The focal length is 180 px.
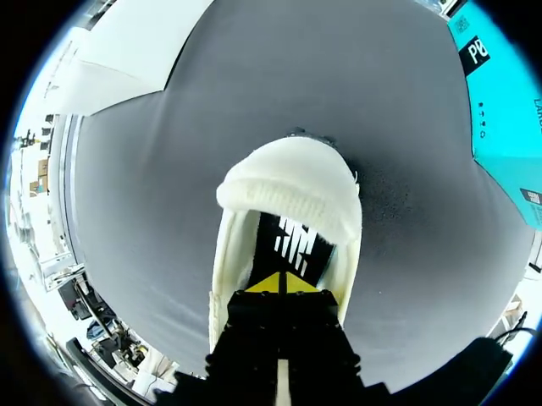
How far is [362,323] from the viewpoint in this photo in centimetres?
17.5

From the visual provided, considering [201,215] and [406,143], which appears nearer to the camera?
[406,143]

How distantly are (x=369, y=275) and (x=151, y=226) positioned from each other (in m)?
0.277

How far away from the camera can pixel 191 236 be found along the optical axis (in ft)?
0.603

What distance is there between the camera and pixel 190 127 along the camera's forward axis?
6.23 inches

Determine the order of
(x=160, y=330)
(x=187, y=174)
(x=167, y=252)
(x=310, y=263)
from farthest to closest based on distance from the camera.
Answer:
1. (x=160, y=330)
2. (x=167, y=252)
3. (x=187, y=174)
4. (x=310, y=263)

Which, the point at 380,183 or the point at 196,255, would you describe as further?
the point at 196,255

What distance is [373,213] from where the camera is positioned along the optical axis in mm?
149

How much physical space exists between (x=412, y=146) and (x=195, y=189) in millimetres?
224

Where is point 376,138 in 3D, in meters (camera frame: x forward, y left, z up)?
(0.135, -0.083, 0.063)

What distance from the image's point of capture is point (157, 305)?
237mm

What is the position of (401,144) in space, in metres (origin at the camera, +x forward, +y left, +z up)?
(0.132, -0.110, 0.060)

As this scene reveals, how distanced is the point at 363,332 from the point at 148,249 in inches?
12.94

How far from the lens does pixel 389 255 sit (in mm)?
154

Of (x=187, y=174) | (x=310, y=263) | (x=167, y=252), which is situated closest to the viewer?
(x=310, y=263)

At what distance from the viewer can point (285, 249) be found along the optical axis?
133mm

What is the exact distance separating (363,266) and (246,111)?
19.0 centimetres

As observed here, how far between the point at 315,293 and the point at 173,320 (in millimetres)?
324

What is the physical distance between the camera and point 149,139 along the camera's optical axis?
0.555 ft

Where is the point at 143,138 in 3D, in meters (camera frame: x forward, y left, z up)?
(0.170, 0.189, 0.094)

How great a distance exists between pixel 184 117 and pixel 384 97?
0.209 metres

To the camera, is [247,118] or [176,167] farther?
[176,167]

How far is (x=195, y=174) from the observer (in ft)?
0.550
